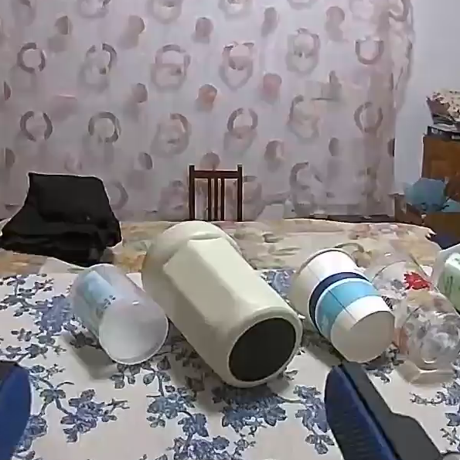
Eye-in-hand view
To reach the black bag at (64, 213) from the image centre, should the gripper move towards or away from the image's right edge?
away from
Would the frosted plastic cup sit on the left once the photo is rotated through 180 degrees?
no
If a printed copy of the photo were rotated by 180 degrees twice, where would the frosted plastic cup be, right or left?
left
